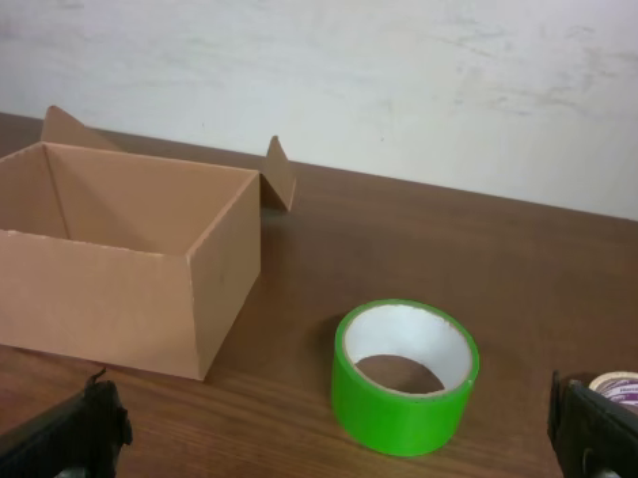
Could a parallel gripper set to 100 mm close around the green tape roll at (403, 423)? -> yes
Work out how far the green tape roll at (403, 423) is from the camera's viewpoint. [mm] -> Roughly 247 mm.
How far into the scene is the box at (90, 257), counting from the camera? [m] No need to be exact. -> Around 0.25 m.
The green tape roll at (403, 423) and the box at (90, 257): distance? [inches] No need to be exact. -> 8 in
